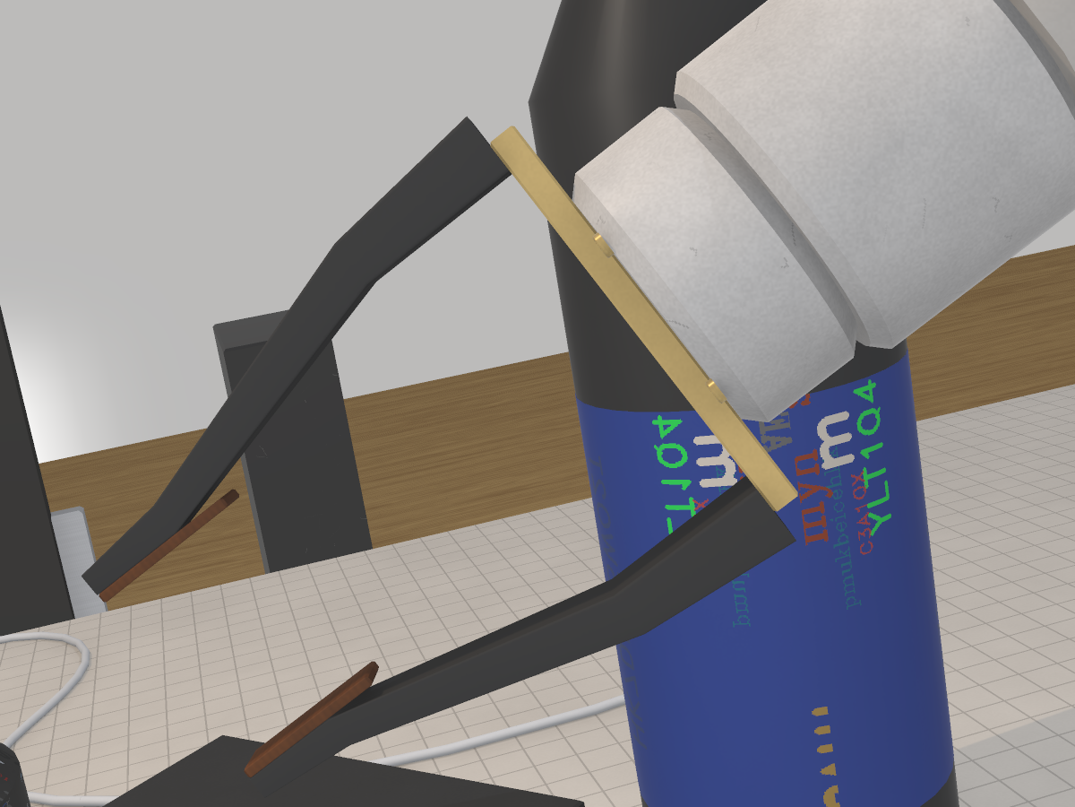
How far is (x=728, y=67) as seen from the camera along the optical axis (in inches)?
10.57

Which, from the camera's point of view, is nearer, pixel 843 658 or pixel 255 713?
pixel 843 658

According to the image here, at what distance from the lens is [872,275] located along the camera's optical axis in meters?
0.261

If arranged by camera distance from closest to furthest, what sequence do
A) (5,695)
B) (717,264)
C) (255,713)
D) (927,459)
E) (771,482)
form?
(717,264) < (771,482) < (255,713) < (5,695) < (927,459)

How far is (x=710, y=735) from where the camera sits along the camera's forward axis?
37.7cm

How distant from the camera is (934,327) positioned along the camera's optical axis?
4.367 m

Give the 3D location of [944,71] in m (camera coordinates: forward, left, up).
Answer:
(0.253, -0.070, 0.057)

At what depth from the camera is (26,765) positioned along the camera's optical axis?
2.003ft

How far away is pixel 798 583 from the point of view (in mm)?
361

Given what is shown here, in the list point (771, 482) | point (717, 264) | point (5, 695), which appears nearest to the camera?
point (717, 264)

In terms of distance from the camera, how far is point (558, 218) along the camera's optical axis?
28.5 centimetres

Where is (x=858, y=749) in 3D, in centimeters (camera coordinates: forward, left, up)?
(37.2, -8.1, -8.7)

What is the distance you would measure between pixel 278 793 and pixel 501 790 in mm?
78

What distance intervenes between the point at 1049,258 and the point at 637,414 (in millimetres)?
5178

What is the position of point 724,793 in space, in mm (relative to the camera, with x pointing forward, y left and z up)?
(379, -48, -100)

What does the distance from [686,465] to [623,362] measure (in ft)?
0.097

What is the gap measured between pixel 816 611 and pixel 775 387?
0.351ft

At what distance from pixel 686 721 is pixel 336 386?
1.712 meters

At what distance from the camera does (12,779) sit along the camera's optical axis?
0.274 meters

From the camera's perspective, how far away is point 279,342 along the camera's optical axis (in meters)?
0.288

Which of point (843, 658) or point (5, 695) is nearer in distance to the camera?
point (843, 658)

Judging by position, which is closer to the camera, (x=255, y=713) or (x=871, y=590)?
(x=871, y=590)

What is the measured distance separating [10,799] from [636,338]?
0.567 ft
